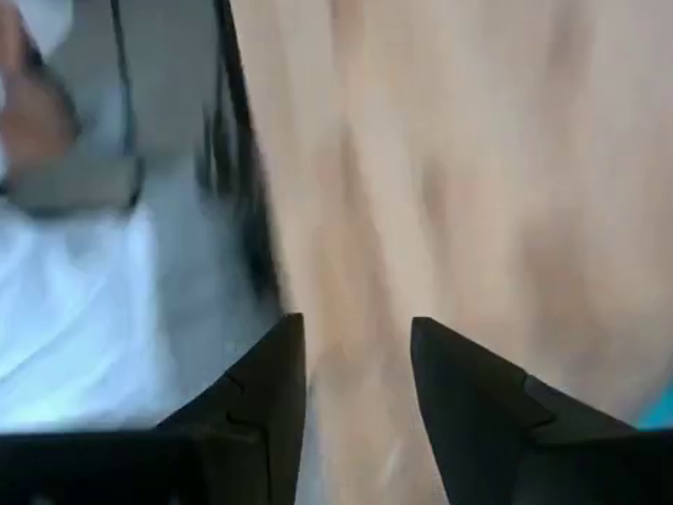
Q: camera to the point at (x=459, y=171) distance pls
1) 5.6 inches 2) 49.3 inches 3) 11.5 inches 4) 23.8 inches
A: 3
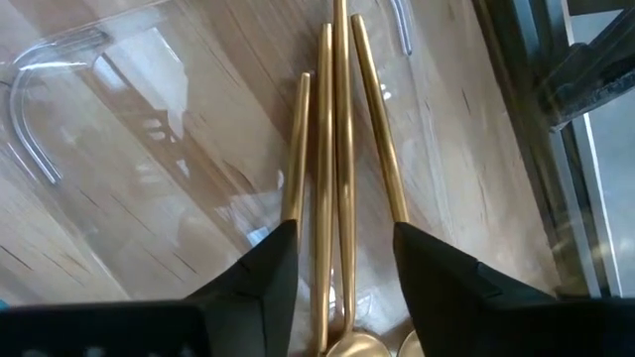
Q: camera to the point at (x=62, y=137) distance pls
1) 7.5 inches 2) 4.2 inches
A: 2
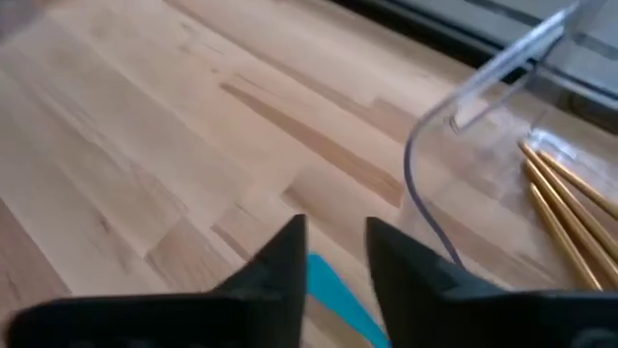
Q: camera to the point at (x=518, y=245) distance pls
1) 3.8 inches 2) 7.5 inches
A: 2
